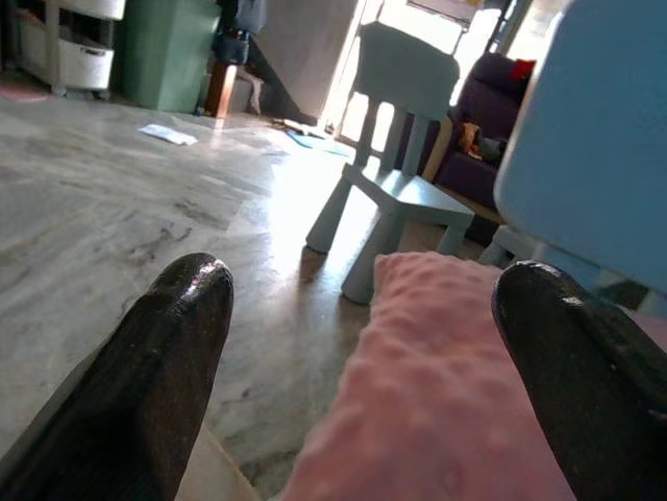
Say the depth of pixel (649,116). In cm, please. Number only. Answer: 30
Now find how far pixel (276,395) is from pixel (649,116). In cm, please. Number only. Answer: 66
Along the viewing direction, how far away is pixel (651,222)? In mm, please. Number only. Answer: 311
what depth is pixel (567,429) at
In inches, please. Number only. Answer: 3
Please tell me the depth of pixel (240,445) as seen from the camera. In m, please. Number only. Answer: 0.63
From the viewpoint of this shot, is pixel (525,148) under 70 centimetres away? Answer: Yep.
